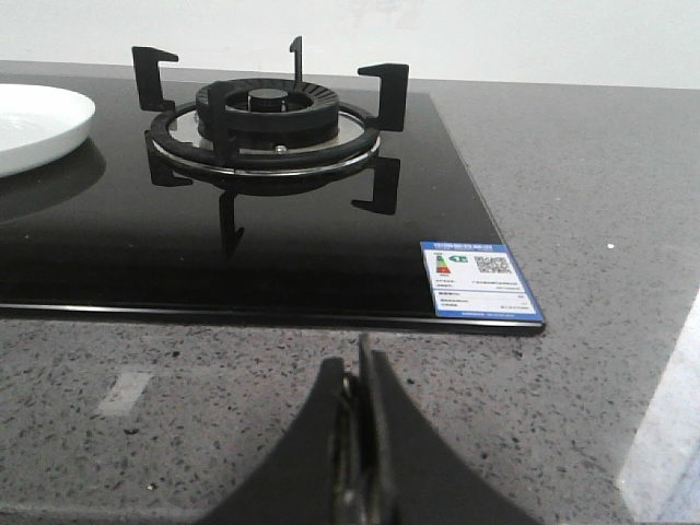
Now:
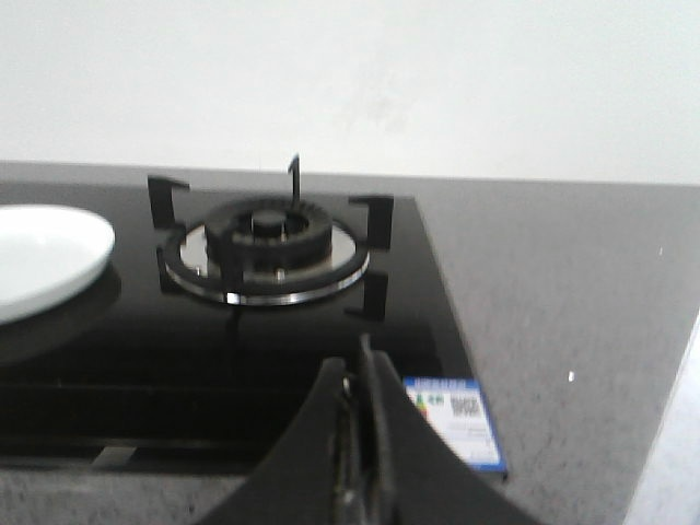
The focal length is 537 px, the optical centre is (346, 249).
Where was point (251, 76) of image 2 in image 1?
out of view
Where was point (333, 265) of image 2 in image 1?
[339, 143]
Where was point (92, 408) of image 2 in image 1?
[64, 260]
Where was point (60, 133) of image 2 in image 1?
[44, 30]
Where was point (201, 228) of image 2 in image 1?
[194, 111]
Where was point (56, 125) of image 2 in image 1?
[39, 20]
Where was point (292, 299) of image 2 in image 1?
[294, 173]
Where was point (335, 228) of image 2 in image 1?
[341, 114]
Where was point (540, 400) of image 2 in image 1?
[578, 265]
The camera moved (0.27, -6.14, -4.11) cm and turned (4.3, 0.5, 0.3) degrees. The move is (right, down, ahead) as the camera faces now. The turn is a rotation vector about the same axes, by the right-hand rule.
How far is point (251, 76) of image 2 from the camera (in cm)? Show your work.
Same point in image 1: out of view, so can't triangulate
Depth by eye ~ 68.3 cm
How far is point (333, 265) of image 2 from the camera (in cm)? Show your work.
Same point in image 1: (339, 143)
Lens distortion: small
Corrected for the turn = (339, 143) rotated by (-4.3, -0.5, -0.3) degrees = (334, 184)
Parallax in y = 184 - 265 = -81 px
Pixels from centre = 184 - 249 = -65 px
Depth = (focal length * move down - pixels from centre * move ahead) / parallax = (537 * (-6.14) - (-65) * (-4.11)) / (-81) = (-3297.18 - 267.15) / (-81) = -3564.33 / (-81) = 44.0 cm
